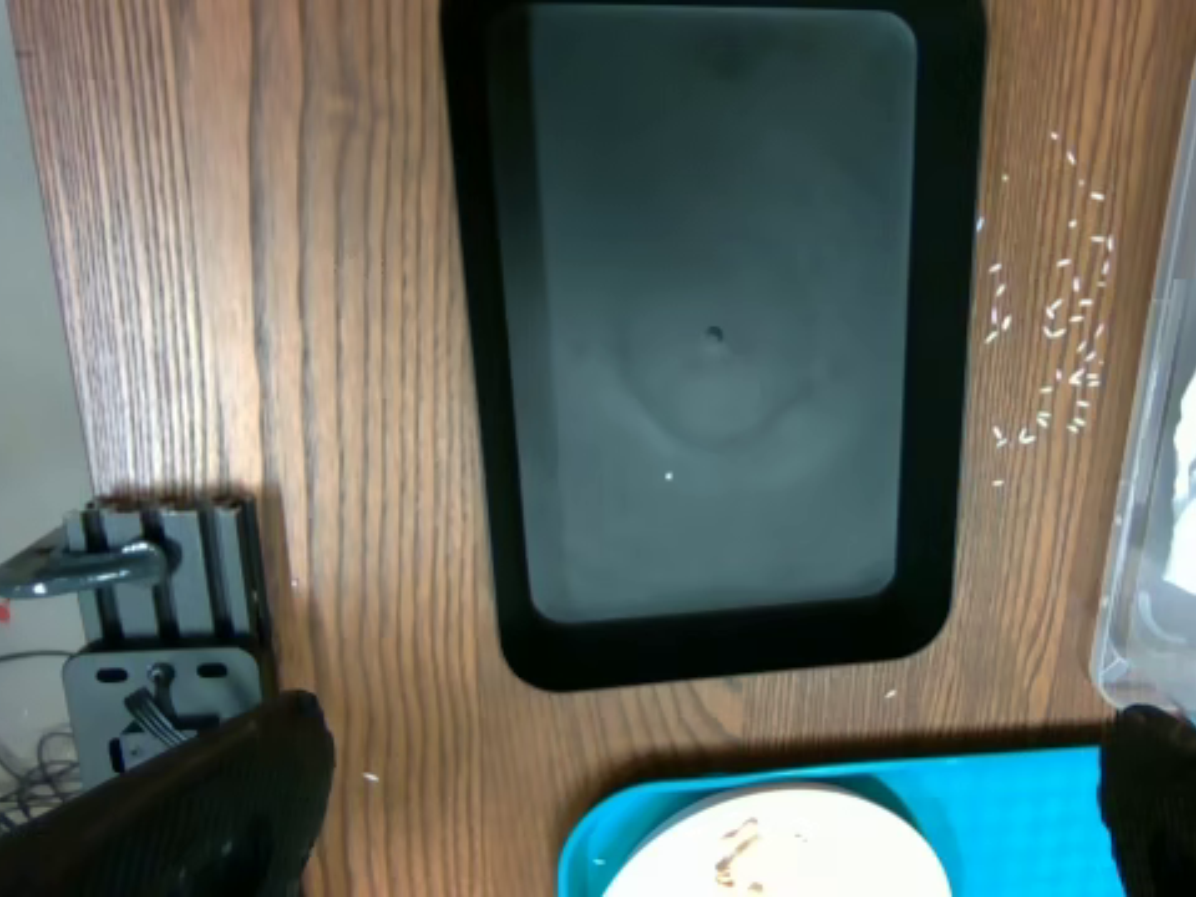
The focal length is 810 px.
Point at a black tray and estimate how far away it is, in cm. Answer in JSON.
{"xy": [713, 150], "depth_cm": 31.6}
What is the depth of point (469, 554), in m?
0.343
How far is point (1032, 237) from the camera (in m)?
0.348
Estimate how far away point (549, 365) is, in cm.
32.6
